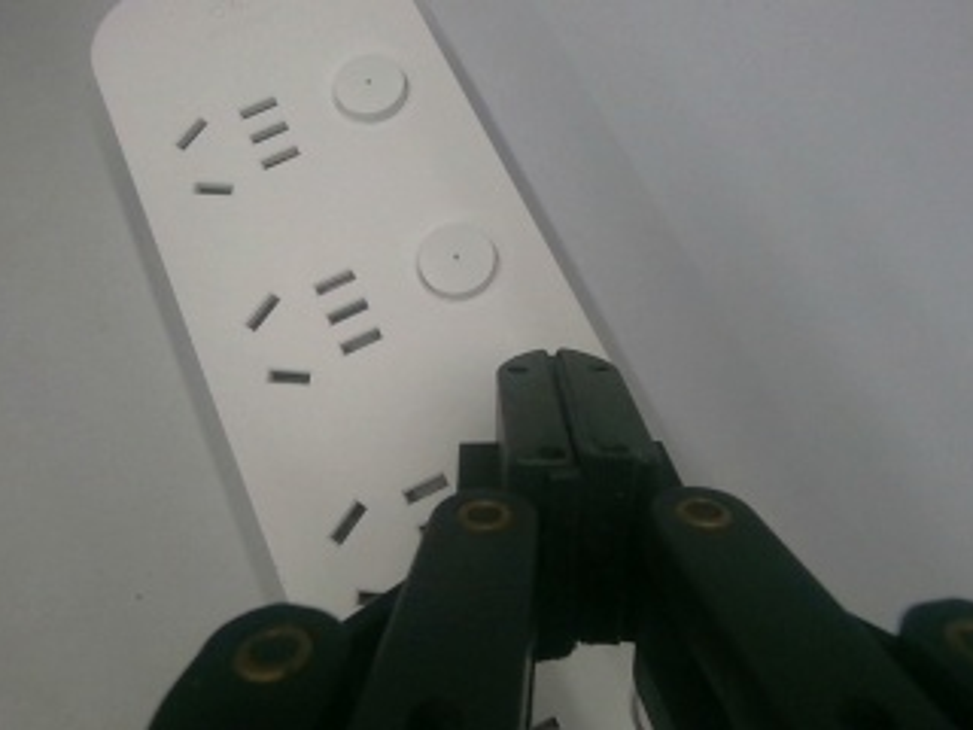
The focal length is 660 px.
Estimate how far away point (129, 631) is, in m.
0.138
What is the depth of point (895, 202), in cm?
15.7
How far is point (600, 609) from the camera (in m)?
0.074
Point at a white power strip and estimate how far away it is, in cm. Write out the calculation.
Location: (366, 278)
Endpoints: (187, 325), (518, 201)
Apparent size = sqrt((518 - 187)^2 + (325 - 201)^2) = 353 px
Actual size: about 6.6 cm
Depth = focal length * actual size / apparent size = 660 * 6.6 / 353 = 12.3 cm
